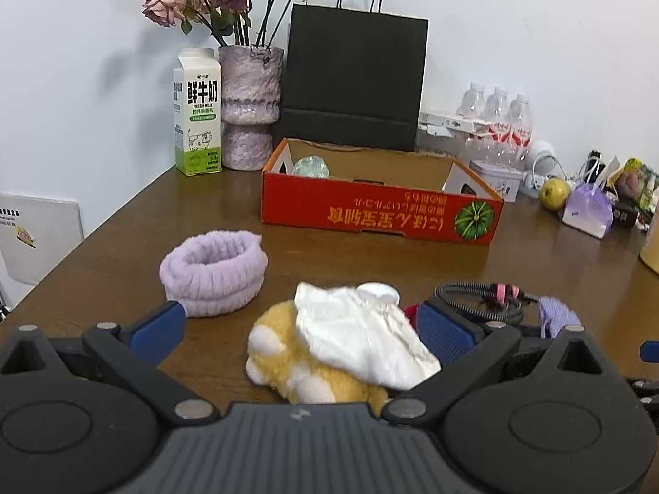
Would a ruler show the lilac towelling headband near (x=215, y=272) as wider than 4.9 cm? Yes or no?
Yes.

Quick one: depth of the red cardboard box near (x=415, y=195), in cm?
44.5 cm.

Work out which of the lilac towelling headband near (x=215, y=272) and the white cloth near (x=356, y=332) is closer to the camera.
The white cloth.

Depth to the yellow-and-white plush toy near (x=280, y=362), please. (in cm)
20.5 cm.

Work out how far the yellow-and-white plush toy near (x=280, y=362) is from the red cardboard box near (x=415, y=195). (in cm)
30.8 cm.

